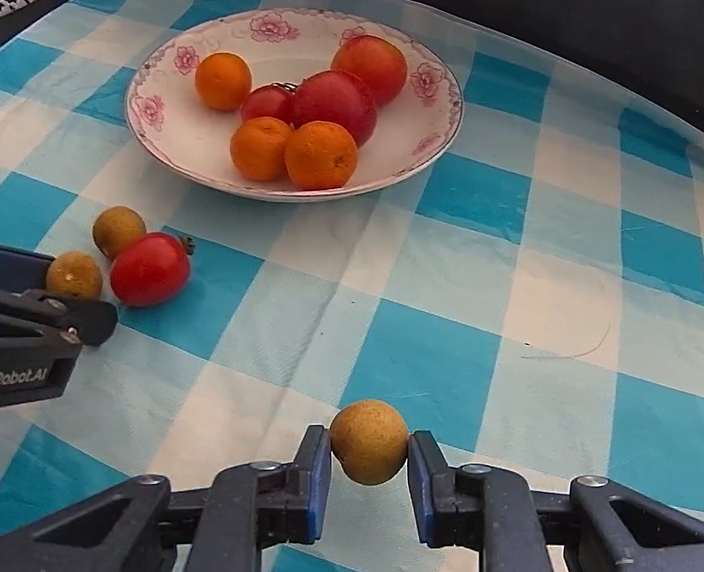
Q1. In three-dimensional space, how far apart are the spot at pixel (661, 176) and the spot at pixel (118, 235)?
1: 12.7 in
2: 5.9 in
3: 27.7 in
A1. 1

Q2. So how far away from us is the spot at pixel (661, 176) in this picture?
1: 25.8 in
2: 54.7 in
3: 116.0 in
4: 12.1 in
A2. 4

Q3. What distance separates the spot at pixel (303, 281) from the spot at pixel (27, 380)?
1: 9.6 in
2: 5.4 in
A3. 2

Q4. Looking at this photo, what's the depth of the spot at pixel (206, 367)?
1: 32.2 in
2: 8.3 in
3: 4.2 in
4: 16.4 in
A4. 2

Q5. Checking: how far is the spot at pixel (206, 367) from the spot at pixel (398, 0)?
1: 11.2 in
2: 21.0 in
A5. 1

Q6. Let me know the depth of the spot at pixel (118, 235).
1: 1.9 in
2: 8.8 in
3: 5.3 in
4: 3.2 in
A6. 2

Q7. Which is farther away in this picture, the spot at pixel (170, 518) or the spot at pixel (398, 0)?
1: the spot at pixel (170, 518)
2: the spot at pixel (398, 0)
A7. 2

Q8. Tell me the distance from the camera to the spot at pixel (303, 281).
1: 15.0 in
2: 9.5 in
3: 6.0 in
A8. 2

